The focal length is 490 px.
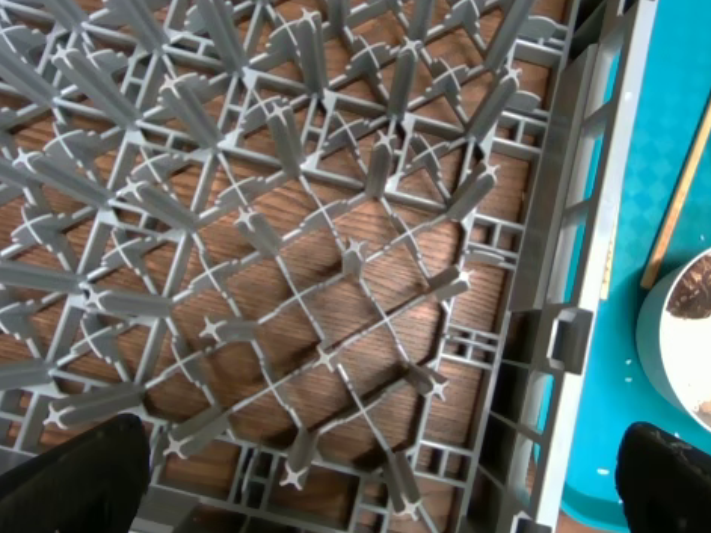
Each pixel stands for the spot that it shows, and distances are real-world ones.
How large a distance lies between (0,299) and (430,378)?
0.247 meters

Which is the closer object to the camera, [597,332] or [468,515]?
[468,515]

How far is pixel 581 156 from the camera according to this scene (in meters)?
0.263

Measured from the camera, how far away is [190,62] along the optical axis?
319 millimetres

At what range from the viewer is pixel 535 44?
1.048 feet

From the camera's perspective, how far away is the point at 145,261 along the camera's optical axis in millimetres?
308

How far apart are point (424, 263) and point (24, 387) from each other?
0.784ft

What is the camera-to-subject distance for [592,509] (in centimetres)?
29.0

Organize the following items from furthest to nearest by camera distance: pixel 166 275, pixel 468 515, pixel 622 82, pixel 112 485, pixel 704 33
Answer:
pixel 704 33
pixel 166 275
pixel 468 515
pixel 622 82
pixel 112 485

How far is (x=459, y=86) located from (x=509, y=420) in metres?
0.203

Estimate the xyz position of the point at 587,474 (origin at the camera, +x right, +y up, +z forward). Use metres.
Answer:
(0.147, -0.132, 0.299)

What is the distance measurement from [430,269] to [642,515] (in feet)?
0.760

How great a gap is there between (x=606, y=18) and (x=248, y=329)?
10.44 inches

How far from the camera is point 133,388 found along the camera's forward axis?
0.284m

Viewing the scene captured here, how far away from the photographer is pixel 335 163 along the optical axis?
0.318m

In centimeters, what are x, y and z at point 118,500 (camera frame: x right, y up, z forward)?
(-4.2, -4.1, 8.8)

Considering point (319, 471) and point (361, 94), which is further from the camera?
point (361, 94)

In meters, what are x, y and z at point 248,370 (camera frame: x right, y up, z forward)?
(-0.064, -0.063, 0.300)

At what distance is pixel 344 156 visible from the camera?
319 mm

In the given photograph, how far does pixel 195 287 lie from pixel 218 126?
0.101 meters

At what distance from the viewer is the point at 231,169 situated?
315mm

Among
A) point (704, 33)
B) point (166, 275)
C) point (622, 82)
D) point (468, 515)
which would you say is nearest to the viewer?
point (622, 82)

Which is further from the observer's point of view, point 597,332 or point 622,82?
point 597,332
